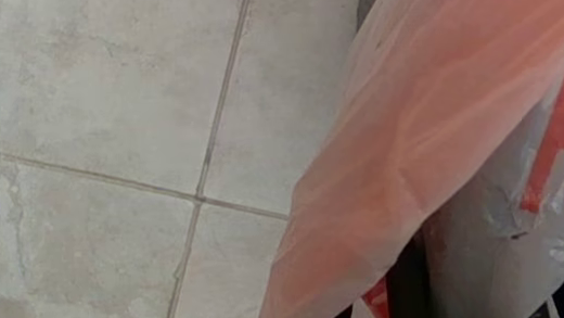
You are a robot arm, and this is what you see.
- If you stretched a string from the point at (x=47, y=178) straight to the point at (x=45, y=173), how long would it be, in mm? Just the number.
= 3
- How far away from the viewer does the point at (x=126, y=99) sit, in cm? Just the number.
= 35.7
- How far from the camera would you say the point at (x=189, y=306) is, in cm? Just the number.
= 38.8
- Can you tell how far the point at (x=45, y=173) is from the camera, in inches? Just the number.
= 14.4
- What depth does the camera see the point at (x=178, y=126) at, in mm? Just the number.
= 361
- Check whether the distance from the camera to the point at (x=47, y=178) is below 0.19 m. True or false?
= False
